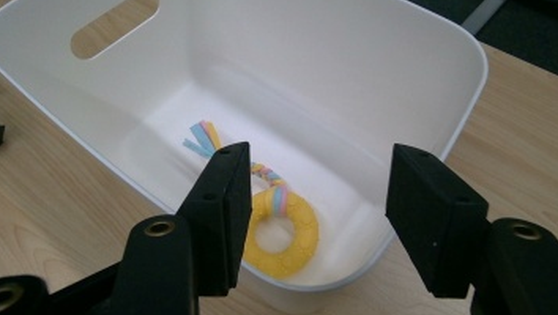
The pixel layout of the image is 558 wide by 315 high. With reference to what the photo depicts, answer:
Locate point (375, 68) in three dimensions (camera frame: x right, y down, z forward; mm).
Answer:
(73, -67, 256)

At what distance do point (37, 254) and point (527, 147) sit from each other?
44.9 centimetres

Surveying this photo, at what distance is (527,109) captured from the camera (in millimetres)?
345

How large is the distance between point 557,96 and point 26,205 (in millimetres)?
533

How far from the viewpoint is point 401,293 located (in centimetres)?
26.0

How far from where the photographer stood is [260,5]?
0.945 feet

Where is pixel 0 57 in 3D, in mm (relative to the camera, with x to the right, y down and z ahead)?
(-164, -59, 207)

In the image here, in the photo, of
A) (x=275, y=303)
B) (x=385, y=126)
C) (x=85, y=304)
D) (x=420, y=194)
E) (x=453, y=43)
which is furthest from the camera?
(x=385, y=126)

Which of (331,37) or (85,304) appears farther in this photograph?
(331,37)

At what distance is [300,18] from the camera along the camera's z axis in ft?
0.89

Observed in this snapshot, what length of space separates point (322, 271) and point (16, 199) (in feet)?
0.90

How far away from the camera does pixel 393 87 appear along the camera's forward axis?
256mm

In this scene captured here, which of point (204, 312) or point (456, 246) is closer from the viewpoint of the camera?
point (456, 246)

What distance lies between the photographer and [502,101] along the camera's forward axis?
35.1cm

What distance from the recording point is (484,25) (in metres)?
1.38

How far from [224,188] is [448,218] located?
4.9cm

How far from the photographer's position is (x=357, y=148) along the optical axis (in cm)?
31.8

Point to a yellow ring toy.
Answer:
(282, 233)
